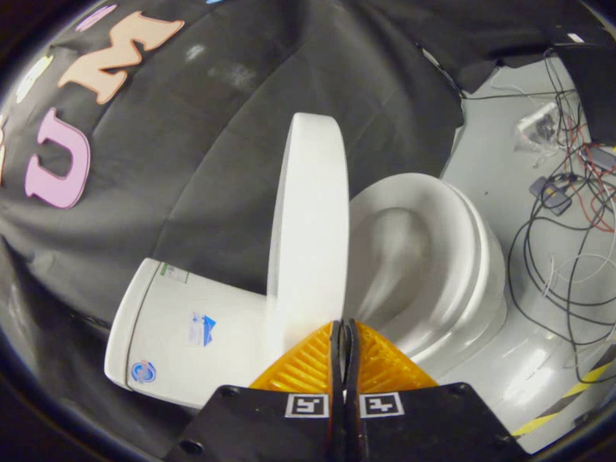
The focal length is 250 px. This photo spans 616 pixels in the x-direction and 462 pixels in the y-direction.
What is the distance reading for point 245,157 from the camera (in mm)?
699

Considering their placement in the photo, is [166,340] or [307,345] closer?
[307,345]

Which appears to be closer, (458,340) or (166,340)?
(458,340)

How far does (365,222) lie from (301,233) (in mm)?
323

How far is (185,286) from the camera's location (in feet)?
1.680

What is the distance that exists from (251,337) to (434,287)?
39.7cm

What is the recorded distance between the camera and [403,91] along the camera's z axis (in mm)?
733

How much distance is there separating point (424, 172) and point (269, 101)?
0.625 m

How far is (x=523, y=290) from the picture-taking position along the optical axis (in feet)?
1.373

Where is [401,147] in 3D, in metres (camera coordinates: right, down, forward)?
(0.325, -0.346, 0.807)

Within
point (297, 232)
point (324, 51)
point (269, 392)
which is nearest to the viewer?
point (269, 392)

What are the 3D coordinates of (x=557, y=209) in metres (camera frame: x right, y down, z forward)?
(0.627, -0.063, 0.400)

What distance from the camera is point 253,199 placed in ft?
2.443

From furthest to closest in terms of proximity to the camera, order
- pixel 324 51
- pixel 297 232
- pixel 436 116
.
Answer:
1. pixel 436 116
2. pixel 324 51
3. pixel 297 232

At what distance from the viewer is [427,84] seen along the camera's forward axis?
753 millimetres

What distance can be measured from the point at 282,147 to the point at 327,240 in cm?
65.7

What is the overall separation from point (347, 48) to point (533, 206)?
0.841 meters

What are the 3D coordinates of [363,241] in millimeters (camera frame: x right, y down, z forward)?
(102, 23, 459)

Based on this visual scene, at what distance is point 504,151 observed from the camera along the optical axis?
62.6 centimetres

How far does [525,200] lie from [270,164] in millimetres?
763

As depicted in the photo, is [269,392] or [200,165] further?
[200,165]

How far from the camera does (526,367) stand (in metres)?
0.306

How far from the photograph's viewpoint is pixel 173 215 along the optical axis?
0.685 meters
